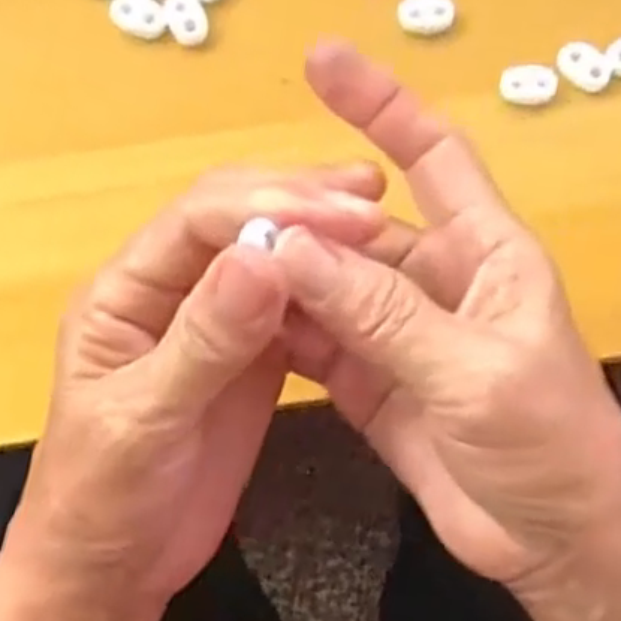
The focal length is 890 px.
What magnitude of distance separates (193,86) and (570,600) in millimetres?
250

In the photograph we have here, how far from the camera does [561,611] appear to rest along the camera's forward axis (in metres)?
0.25

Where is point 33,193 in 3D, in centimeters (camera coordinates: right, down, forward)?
(-11.0, -4.6, 36.1)

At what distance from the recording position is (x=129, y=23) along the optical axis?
0.37 metres

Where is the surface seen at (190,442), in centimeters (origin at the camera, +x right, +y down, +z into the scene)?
(-3.3, 3.7, 24.6)

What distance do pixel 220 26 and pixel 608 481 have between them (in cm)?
24.8

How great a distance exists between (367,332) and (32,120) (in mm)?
207

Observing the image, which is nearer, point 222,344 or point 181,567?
point 222,344

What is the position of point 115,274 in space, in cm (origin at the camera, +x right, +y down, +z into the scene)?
(-5.4, -1.0, 25.0)

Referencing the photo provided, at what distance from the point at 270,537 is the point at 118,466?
0.62 m

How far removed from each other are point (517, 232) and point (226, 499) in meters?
0.12

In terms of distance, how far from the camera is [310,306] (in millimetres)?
234

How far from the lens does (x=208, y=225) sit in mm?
241

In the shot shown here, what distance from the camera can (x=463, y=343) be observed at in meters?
0.22

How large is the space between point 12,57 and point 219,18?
0.09 meters

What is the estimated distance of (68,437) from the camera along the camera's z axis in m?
0.24

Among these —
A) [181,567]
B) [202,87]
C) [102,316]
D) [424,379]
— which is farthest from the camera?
[202,87]

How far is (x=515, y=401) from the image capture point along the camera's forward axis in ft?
0.70

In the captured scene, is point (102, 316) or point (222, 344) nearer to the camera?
point (222, 344)

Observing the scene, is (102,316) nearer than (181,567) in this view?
Yes

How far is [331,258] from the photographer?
23.3 centimetres

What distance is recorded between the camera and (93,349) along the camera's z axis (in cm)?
24.7

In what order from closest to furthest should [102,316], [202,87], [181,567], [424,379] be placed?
[424,379], [102,316], [181,567], [202,87]
